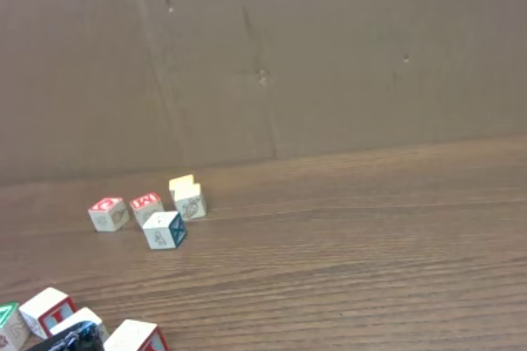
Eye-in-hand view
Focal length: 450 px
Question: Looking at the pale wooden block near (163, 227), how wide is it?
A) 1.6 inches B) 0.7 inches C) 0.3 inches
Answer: A)

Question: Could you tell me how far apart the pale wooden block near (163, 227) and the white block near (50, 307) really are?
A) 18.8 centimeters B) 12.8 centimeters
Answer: B)

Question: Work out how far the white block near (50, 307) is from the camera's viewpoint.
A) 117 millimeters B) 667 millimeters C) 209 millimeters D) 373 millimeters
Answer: D)

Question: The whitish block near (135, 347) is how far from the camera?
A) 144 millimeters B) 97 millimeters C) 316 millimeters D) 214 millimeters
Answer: C)

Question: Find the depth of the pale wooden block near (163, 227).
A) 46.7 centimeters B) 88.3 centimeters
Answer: A)

